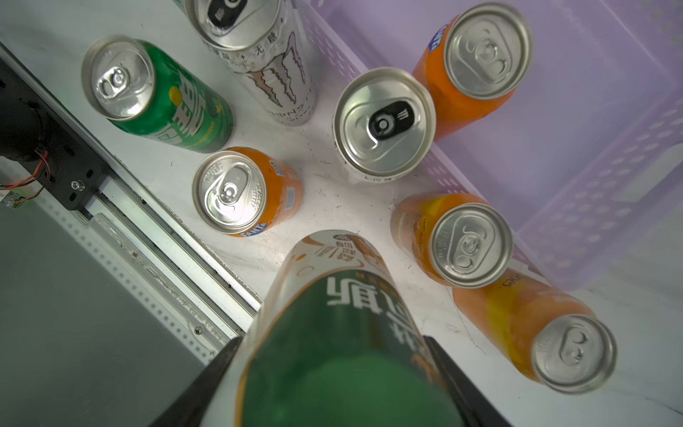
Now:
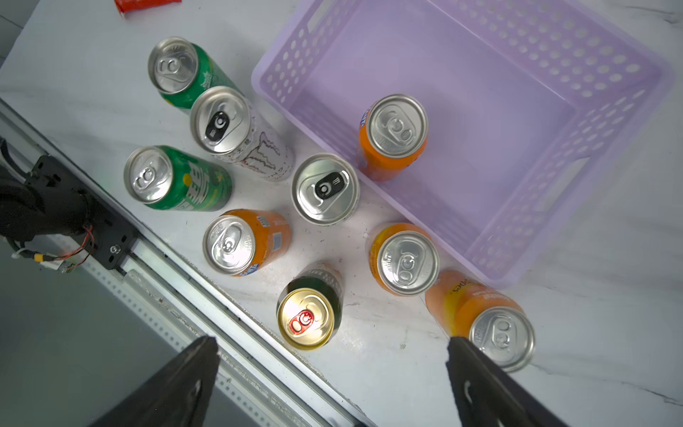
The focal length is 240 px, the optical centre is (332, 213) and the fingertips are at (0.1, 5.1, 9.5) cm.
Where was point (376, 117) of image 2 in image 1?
[459, 34]
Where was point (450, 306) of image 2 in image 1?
[499, 303]
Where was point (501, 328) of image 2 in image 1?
[574, 340]
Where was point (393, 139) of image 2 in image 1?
[479, 72]
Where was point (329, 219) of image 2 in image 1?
[383, 171]
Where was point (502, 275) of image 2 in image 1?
[570, 273]
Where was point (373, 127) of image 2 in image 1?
[453, 49]
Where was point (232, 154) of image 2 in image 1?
[247, 54]
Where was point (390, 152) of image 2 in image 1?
[471, 90]
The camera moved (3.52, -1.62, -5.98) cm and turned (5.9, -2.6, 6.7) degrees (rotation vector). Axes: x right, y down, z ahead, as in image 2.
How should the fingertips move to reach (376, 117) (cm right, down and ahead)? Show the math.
Same point in image 1: (459, 34)
Lens distortion: small
Corrected for the turn = (459, 34) rotated by (-5.9, 2.6, -6.7) degrees = (444, 53)
Parallax in x = 444 - 376 = 68 px
Pixels from centre = 444 - 332 = 112 px
Depth = (focal length * move right - pixels from centre * move ahead) / parallax = (240 * 3.52 - 112 * (-5.98)) / 68 = (844.8 - (-669.76)) / 68 = 1514.56 / 68 = 22.3 cm
Right of the camera: about 4.1 cm
Down from the camera: about -8.4 cm
From the fingertips = (right, down, depth) - fingertips = (4.1, -8.4, 22.3) - (0.1, 5.1, 9.5) = (4.0, -13.5, 12.8) cm
Is that point where the fingertips would close? no
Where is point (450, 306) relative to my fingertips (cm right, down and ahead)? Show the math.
Same point in image 1: (499, 303)
Lens distortion: small
Corrected for the turn = (499, 303) rotated by (-5.9, 2.6, -6.7) degrees = (535, 313)
Parallax in x = 535 - 450 = 85 px
Pixels from centre = 535 - 332 = 203 px
Depth = (focal length * move right - pixels from centre * move ahead) / parallax = (240 * 3.52 - 203 * (-5.98)) / 85 = (844.8 - (-1213.94)) / 85 = 2058.74 / 85 = 24.2 cm
Right of the camera: about 12.0 cm
Down from the camera: about 8.8 cm
From the fingertips = (right, down, depth) - fingertips = (12.0, 8.8, 24.2) - (0.1, 5.1, 9.5) = (11.9, 3.7, 14.7) cm
Is that point where the fingertips would close? no
